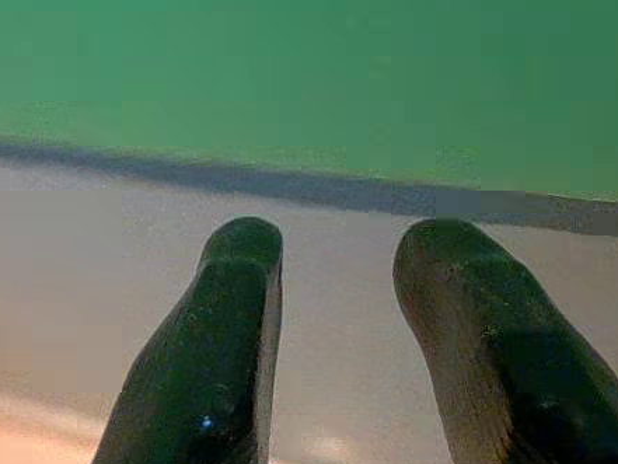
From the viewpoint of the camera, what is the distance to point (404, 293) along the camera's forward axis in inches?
4.05

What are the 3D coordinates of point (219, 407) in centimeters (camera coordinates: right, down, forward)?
(-0.9, 1.7, 5.7)

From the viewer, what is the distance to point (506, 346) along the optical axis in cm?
6.4

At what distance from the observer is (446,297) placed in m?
0.08

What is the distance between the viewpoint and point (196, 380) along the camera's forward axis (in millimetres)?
59

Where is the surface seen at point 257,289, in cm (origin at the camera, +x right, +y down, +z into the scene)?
(-0.7, 0.7, 7.2)

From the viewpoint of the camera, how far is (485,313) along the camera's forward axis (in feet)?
0.22

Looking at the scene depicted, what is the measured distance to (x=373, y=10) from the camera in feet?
0.56

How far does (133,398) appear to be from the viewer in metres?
0.06

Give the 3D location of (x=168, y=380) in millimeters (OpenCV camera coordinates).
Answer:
(-15, 15, 60)

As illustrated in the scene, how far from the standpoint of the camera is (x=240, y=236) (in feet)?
0.29

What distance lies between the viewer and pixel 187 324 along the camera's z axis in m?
0.07
